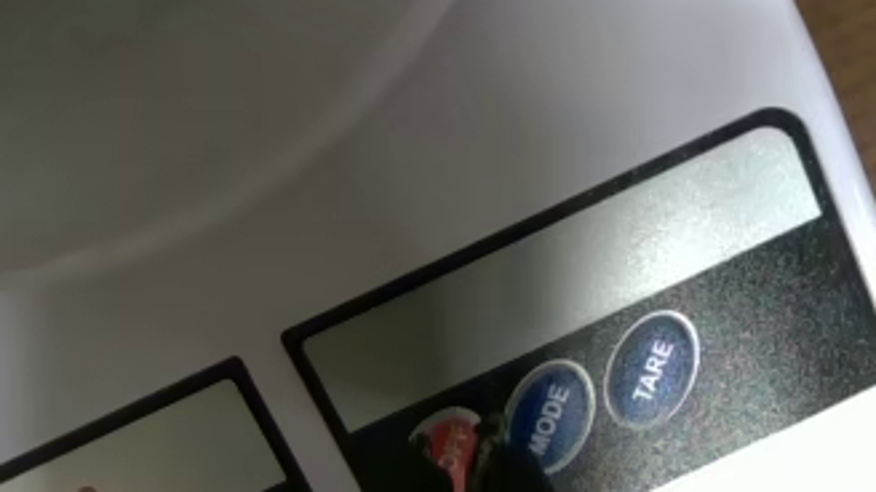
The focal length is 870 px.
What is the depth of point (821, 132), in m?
0.106
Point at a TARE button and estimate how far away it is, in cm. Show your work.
Pixel: (655, 359)
Endpoints: (625, 423), (680, 313)
Size in pixels = sqrt((680 - 625)^2 + (423 - 313)^2) = 123 px
Actual size ≈ 1.6 cm
Depth = focal length * actual size / size in pixels = 870 * 1.6 / 123 = 11.3 cm
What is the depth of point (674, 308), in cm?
10.8
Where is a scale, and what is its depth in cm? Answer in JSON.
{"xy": [9, 405], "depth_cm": 10.4}
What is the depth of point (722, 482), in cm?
11.1
